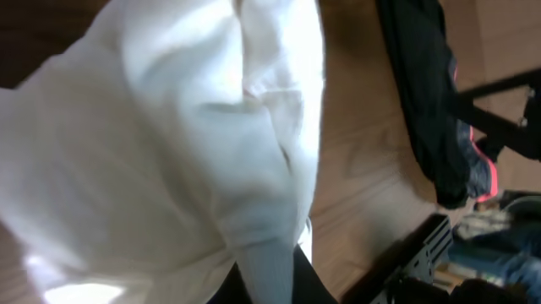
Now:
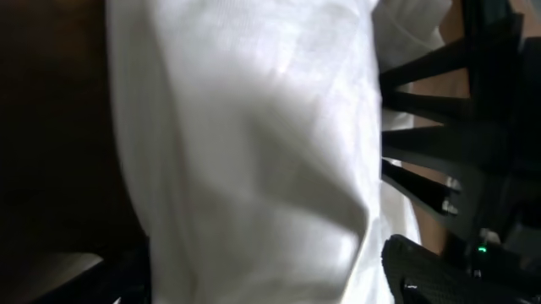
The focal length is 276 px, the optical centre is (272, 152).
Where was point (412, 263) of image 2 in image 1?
on the gripper
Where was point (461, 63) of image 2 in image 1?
moved
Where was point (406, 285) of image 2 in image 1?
on the gripper
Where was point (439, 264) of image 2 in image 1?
on the gripper
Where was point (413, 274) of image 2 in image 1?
on the gripper
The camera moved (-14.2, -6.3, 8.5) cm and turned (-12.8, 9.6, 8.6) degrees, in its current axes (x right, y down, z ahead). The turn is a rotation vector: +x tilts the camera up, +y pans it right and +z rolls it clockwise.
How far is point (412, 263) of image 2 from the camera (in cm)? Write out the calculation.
Same point in image 1: it moves with the camera, so can't triangulate
Depth ≈ 7.7 cm
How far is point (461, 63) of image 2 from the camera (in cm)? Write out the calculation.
Same point in image 1: it moved, so can't triangulate
Depth ≈ 13.0 cm
